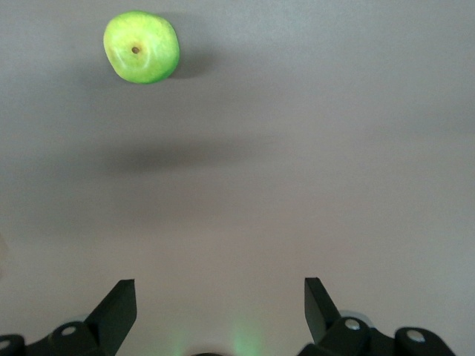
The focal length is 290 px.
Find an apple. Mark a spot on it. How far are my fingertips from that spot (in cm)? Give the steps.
Where the fingertips would meet: pixel (220, 283), depth ~ 16.4 cm
Apple: pixel (142, 46), depth ~ 30.9 cm
Ahead = object depth - fingertip depth = 30.9 - 16.4 = 14.5 cm
Right of the fingertips ~ -9.5 cm
Down from the fingertips ~ -20.4 cm
Distance = sqrt(ahead**2 + right**2 + down**2) = sqrt(14.5**2 + (-9.5)**2 + (-20.4)**2) = 26.8 cm
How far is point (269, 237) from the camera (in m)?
0.504
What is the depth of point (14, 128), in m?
0.404
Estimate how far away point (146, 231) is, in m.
0.490
